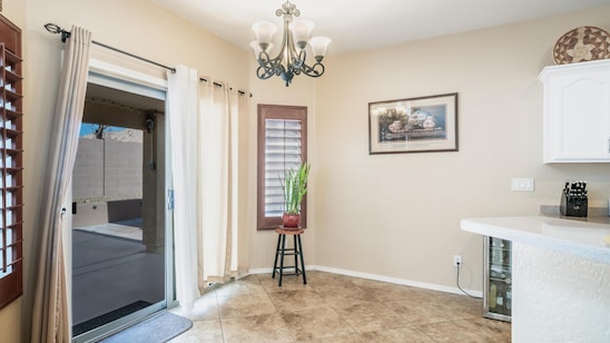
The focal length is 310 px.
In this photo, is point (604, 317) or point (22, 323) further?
point (22, 323)

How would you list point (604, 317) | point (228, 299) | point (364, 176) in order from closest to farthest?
1. point (604, 317)
2. point (228, 299)
3. point (364, 176)

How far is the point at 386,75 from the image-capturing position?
12.1ft

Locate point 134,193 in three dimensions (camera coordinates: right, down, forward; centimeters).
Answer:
(-169, 21, 304)

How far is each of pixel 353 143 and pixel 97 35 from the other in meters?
2.74

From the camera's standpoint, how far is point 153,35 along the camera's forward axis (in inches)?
105

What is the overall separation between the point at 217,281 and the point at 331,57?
2.96 metres

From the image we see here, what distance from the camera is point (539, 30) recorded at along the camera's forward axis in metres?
3.05

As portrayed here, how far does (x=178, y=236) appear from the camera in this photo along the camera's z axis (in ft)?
9.03

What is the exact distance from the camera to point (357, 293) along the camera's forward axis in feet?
10.9

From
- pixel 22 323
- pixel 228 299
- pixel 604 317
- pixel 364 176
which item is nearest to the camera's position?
pixel 604 317

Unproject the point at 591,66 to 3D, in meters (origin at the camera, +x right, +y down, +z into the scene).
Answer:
(2.32, -0.85, 2.61)

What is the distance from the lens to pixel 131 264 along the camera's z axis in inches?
147

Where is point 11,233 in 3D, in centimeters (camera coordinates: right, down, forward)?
(-166, 35, 172)

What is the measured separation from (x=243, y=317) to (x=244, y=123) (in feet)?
6.83

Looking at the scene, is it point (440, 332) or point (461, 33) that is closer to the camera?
point (440, 332)

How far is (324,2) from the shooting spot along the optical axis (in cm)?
273

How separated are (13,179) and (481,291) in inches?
156

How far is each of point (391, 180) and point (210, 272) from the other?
2.23m

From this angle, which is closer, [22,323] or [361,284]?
[22,323]

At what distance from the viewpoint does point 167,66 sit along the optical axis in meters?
2.79

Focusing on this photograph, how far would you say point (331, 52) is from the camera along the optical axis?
386 cm

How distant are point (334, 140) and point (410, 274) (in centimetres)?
179
